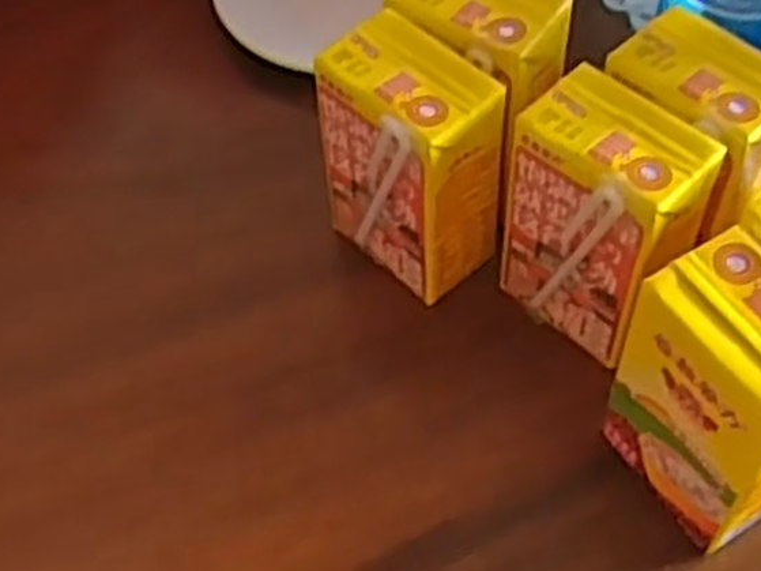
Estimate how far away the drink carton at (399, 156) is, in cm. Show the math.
Endpoints: (414, 24), (397, 279)
True size ≈ 10.3 cm
Size in the image = sqrt((414 - 397)^2 + (279 - 24)^2) = 256 px
Focal length ≈ 1080 px
Distance from the camera = focal length * true size / size in the image = 1080 * 10.3 / 256 = 43.5 cm
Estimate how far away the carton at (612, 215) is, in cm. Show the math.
Endpoints: (658, 105), (525, 307)
True size ≈ 9.3 cm
Size in the image = sqrt((658 - 525)^2 + (307 - 105)^2) = 242 px
Distance from the camera = focal length * true size / size in the image = 1080 * 9.3 / 242 = 41.5 cm
